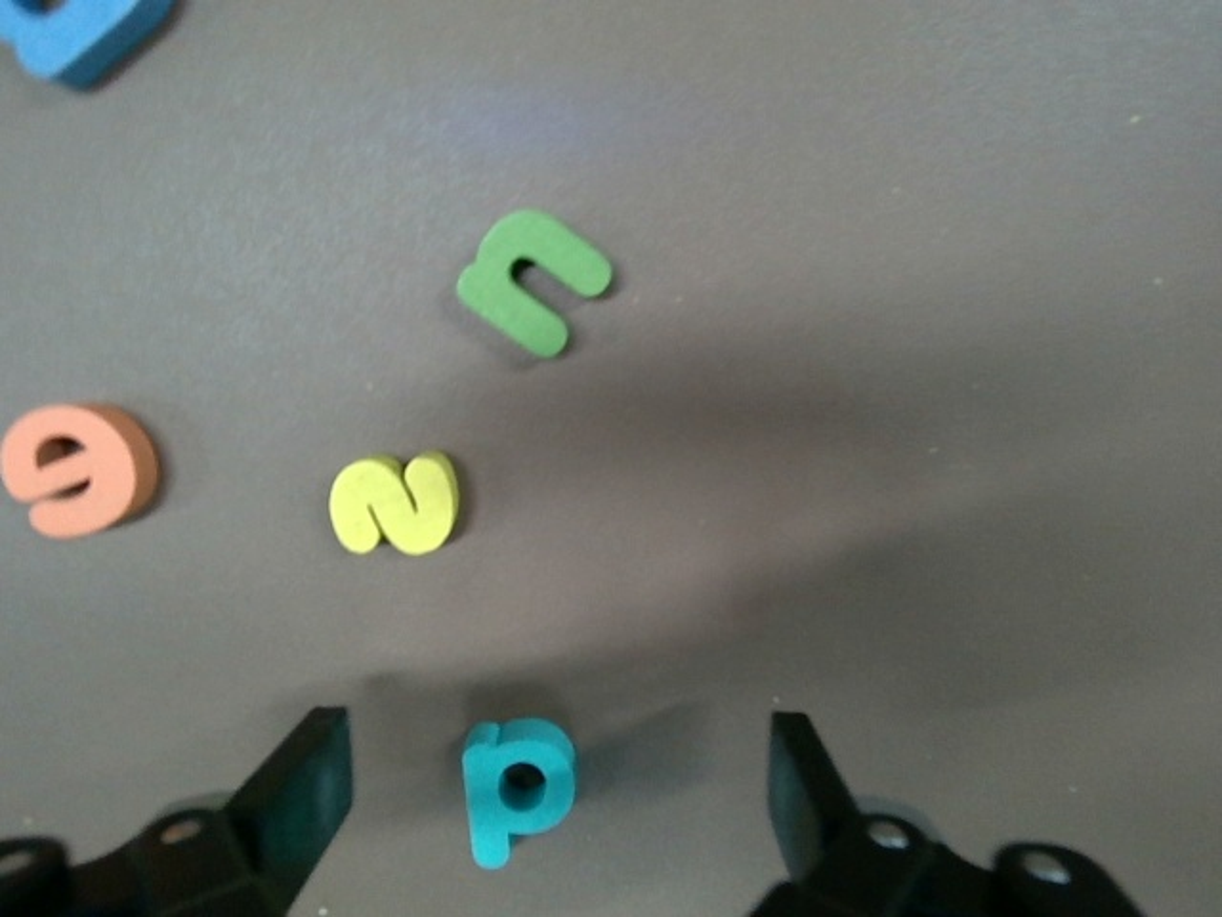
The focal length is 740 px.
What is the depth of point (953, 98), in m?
0.15
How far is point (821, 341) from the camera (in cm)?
15.5
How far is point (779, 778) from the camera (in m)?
0.14
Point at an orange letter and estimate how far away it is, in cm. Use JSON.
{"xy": [73, 459], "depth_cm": 14.4}
